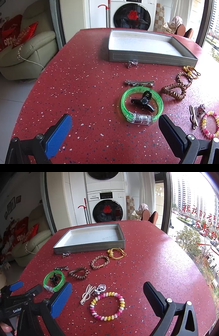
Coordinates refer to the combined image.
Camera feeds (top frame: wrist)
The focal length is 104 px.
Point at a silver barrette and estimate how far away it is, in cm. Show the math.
Position in the image: (139, 83)
Endpoints: (124, 82), (153, 83)
Size in the image = sqrt((153 - 124)^2 + (83 - 82)^2) = 29 px
Physical size ≈ 6.3 cm
Distance from the camera = focal length * physical size / size in the image = 104 * 6.3 / 29 = 22.6 cm
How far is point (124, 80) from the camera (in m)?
0.23
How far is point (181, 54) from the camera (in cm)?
33.0
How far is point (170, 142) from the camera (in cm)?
7.5
